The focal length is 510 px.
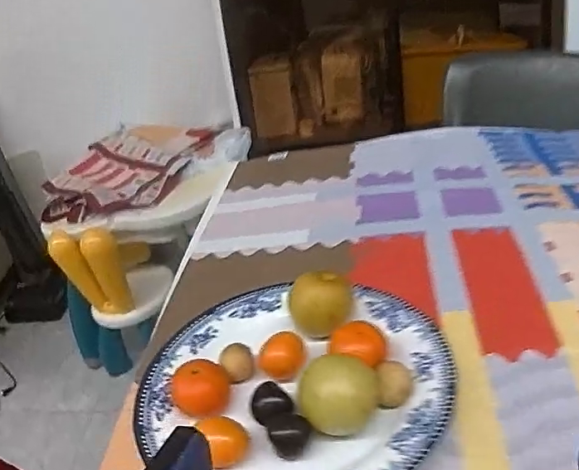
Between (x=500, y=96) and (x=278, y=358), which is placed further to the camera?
(x=500, y=96)

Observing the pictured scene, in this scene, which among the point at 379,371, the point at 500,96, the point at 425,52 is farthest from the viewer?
the point at 425,52

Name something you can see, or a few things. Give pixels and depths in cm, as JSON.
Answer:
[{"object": "blue-and-white plate", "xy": [439, 387], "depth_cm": 29.9}]

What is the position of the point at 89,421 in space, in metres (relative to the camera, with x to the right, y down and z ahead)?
(-0.606, 0.513, 1.339)

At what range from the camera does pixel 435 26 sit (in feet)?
4.314

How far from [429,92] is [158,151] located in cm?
78.6

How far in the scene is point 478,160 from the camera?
2.009 feet

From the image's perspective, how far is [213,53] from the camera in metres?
1.591

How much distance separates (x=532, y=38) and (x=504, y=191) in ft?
3.247

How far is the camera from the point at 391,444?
272 millimetres

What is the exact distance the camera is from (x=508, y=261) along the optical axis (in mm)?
417

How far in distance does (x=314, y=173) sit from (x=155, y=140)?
1.048 metres

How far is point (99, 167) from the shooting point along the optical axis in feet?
4.822

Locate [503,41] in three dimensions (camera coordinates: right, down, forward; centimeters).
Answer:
(56.9, -56.1, 126.5)

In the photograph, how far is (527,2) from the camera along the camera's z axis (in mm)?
1226

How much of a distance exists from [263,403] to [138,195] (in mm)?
1114

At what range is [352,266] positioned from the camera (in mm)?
455

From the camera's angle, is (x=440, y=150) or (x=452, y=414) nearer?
(x=452, y=414)
